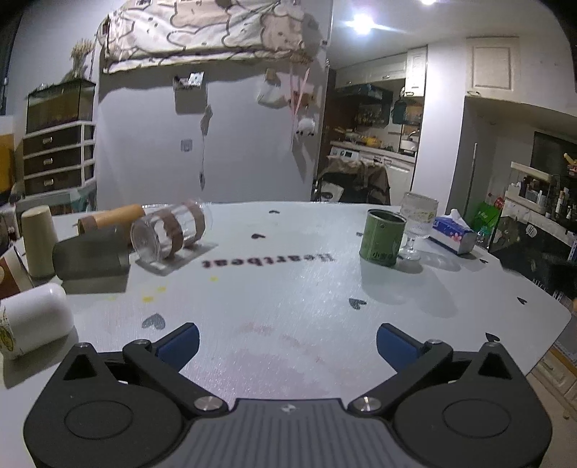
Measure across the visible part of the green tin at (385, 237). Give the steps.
Actual span ≈ 6.8 cm
Opposite edges: (363, 233), (401, 241)
Span in the image = √((401 - 363)² + (241 - 233)²) = 39 px
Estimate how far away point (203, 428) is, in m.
0.05
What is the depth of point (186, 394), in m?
0.06
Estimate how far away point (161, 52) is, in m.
0.81
